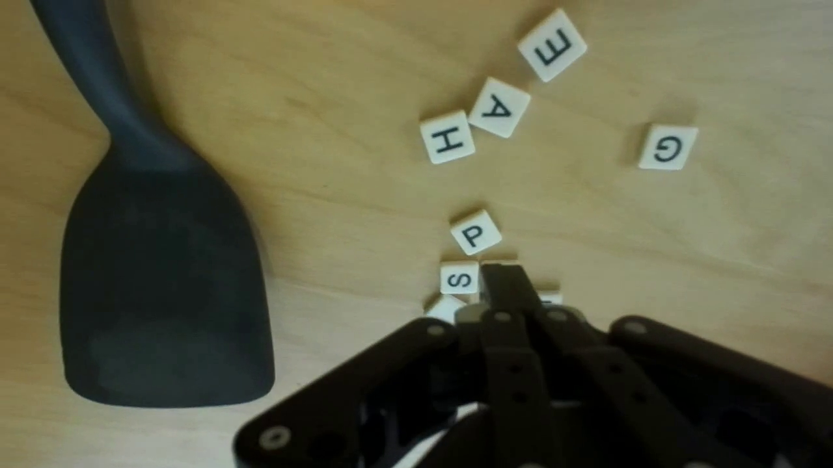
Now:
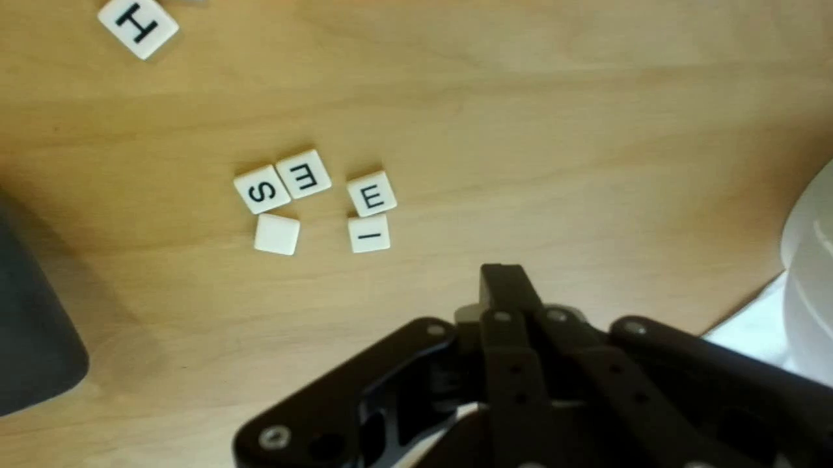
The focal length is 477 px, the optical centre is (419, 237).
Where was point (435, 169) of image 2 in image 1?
[600, 301]
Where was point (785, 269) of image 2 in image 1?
hidden
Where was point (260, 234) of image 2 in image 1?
[435, 309]
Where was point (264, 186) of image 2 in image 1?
[463, 275]
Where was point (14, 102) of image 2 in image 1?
[305, 157]
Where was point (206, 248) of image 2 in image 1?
[381, 303]
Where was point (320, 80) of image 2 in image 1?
[555, 214]
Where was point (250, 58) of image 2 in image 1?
[512, 184]
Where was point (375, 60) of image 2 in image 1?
[606, 214]
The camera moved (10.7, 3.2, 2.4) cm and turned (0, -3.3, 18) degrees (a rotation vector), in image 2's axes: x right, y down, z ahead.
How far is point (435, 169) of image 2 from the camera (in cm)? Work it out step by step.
In image 1: (600, 301)
Lens distortion: small
With the camera's turn undone = (600, 301) rotated by (0, 3.3, -18) degrees = (643, 238)
Parallax in x = 643 − 435 = 208 px
Pixels from centre = 643 − 419 = 224 px
Depth = (focal length × move right − pixels from centre × move ahead) / parallax = (477 × 10.7 − 224 × 2.4) / 208 = (5103.9 − 537.6) / 208 = 4566.3 / 208 = 22.0 cm
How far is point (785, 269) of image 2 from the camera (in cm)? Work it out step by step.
In image 1: hidden, so can't triangulate
Depth by eye ≈ 29.0 cm
